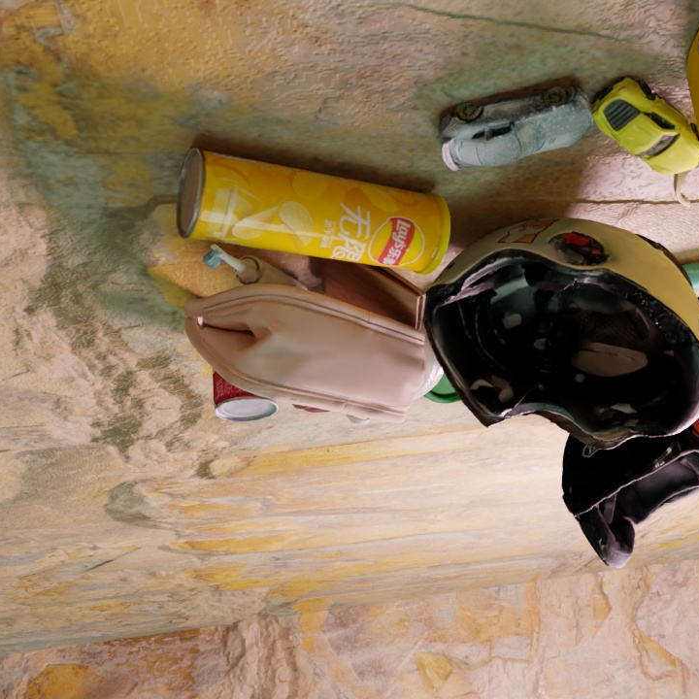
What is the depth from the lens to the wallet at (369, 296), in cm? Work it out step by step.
Opposite edges: (315, 264), (421, 306)
Physical span parallel to the image plane ≈ 10.7 cm
Apparent span = √((421 − 315)² + (306 − 264)²) = 114 px
Focal length ≈ 890 px
Distance = focal length × physical span ÷ apparent span = 890 × 10.7 ÷ 114 = 83.5 cm
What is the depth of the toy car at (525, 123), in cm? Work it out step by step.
Opposite edges: (441, 142), (592, 113)
Physical span parallel to the image plane ≈ 11.9 cm
Apparent span = √((592 − 441)² + (142 − 113)²) = 154 px
Distance = focal length × physical span ÷ apparent span = 890 × 11.9 ÷ 154 = 68.8 cm
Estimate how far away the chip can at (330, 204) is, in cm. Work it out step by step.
Opposite edges: (178, 189), (450, 240)
Physical span parallel to the image plane ≈ 22.5 cm
Apparent span = √((450 − 178)² + (240 − 189)²) = 277 px
Distance = focal length × physical span ÷ apparent span = 890 × 22.5 ÷ 277 = 72.3 cm
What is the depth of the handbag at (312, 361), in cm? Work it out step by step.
Opposite edges: (186, 320), (439, 372)
Physical span parallel to the image plane ≈ 24.2 cm
Apparent span = √((439 − 186)² + (372 − 320)²) = 258 px
Distance = focal length × physical span ÷ apparent span = 890 × 24.2 ÷ 258 = 83.5 cm
